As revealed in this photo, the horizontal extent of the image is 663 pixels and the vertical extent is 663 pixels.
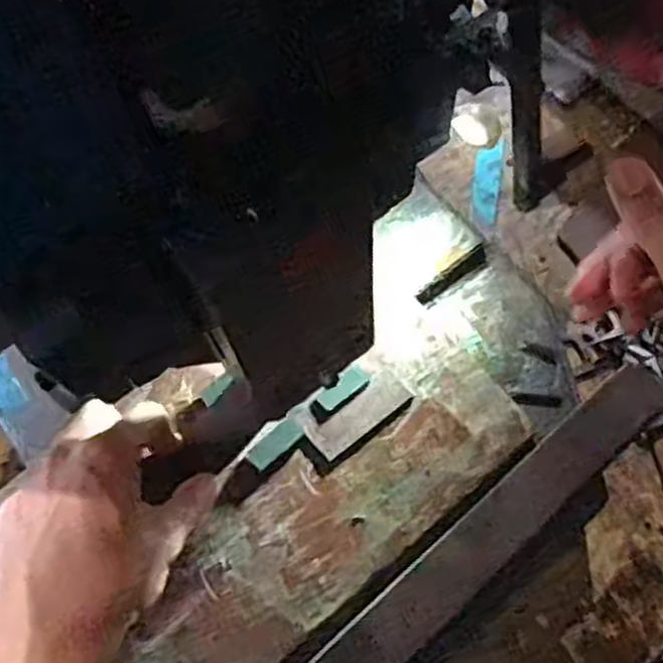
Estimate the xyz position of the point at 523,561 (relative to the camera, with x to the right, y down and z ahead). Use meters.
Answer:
(0.134, 0.160, 0.524)

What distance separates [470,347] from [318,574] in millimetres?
173

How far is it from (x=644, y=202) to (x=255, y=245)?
17.7cm

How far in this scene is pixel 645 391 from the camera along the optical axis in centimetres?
47.9

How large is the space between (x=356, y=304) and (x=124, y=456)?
0.443 feet

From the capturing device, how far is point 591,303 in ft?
1.24

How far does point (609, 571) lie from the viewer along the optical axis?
0.52m

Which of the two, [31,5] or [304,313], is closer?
[31,5]

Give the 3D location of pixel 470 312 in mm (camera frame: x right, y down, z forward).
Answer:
(92, -12, 501)

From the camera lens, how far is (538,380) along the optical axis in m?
0.48

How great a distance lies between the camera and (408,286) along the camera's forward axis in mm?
498

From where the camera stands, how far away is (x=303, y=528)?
0.43m

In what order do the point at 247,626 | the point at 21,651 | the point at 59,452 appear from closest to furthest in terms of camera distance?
the point at 21,651 → the point at 59,452 → the point at 247,626

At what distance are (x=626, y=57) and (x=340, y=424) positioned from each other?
0.26 meters

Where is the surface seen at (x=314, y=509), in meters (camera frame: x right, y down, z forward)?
(-0.009, 0.103, 0.440)

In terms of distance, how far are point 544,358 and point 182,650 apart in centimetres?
27.6

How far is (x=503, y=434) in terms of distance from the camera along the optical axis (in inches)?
17.61

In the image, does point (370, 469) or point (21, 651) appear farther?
point (370, 469)

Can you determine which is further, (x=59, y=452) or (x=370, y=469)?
(x=370, y=469)

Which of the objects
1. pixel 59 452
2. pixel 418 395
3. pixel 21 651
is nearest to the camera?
pixel 21 651

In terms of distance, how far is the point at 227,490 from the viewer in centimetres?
44.7

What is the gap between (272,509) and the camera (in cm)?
44.2

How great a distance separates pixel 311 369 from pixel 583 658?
30.6 cm
